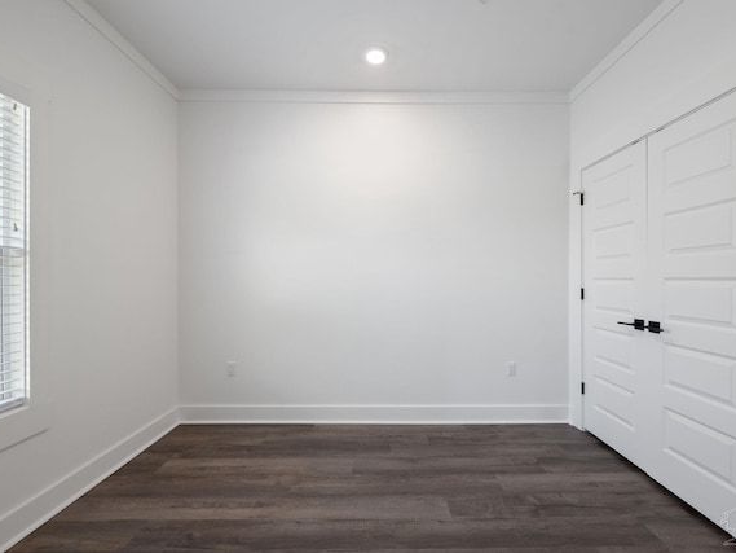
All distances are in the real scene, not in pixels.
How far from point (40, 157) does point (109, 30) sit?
113 cm

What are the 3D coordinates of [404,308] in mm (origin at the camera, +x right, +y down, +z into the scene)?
(330, 292, 3417)

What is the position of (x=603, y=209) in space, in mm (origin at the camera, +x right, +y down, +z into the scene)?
(1824, -521, 2882)

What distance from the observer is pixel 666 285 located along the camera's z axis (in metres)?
2.24

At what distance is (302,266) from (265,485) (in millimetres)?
1743

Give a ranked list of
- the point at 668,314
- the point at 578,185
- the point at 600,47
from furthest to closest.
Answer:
1. the point at 578,185
2. the point at 600,47
3. the point at 668,314

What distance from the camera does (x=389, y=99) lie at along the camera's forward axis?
339 cm

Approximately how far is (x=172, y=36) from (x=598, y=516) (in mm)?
4024

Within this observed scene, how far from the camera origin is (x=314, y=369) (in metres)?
3.43

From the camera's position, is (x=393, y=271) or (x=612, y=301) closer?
(x=612, y=301)

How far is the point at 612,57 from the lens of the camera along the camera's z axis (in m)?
2.74

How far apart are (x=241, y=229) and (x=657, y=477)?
3566mm

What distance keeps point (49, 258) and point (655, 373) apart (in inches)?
142

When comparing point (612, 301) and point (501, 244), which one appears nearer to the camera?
point (612, 301)

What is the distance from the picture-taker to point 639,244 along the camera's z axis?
2.46 m

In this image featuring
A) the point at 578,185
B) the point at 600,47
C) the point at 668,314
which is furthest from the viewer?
the point at 578,185

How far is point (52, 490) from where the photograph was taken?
2.11m

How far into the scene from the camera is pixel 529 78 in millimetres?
3148

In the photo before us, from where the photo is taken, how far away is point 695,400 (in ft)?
6.66

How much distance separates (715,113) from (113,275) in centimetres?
368

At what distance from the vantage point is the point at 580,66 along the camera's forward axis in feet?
9.71

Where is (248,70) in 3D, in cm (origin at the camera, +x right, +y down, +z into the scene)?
(-96, -167, 311)

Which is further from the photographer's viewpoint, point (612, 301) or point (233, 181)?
point (233, 181)
